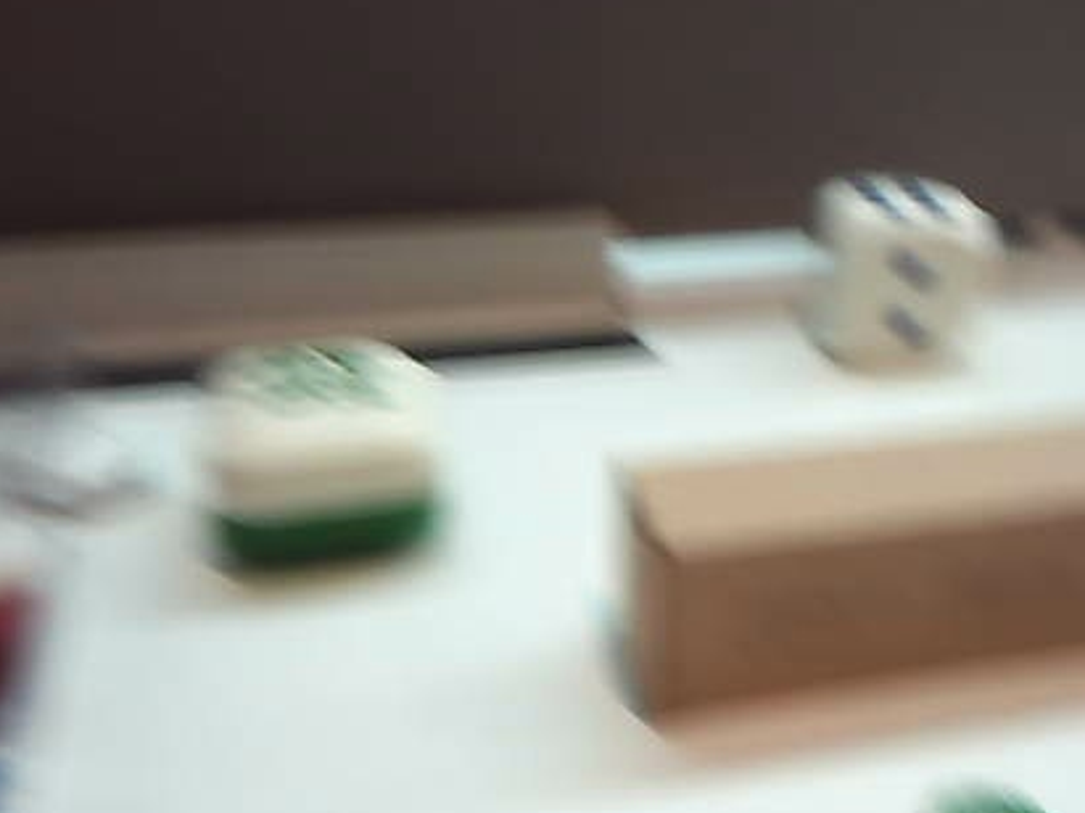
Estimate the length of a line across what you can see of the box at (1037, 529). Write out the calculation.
Physical size ≈ 7.5 cm
Edges: (1026, 430), (1050, 646)
Apparent size = sqrt((1050 - 1026)^2 + (646 - 430)^2) = 217 px
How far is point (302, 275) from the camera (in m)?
0.680
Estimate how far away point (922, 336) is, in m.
0.644
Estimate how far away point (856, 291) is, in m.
0.633
